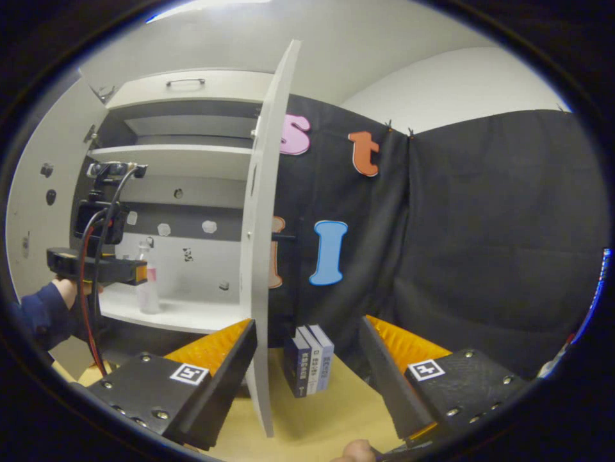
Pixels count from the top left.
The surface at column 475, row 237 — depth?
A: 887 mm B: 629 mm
B
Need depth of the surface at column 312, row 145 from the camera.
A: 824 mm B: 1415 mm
A
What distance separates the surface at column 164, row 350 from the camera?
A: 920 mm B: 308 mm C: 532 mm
C
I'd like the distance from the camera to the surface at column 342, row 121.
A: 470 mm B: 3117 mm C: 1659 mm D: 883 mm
D
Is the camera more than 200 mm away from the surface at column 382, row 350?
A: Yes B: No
B
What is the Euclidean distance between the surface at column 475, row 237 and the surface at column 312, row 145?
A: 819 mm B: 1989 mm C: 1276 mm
A
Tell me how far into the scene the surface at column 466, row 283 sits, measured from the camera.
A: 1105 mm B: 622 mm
B
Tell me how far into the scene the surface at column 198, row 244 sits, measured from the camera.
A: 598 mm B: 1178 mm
A
